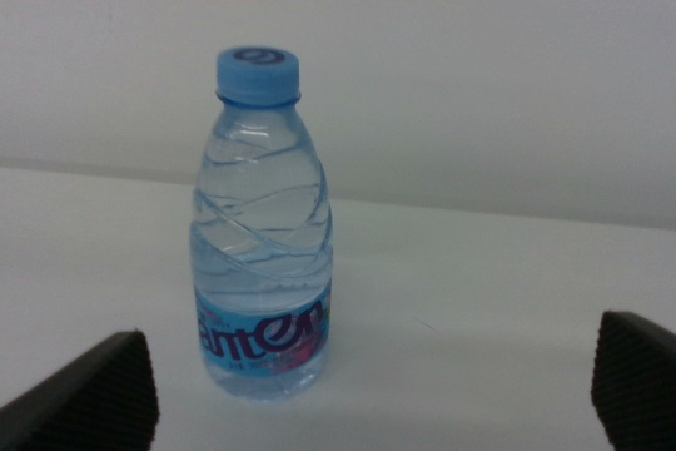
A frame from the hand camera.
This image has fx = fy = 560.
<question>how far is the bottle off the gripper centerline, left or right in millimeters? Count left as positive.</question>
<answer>+42</answer>
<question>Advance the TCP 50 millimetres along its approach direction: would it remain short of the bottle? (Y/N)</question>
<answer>Y</answer>
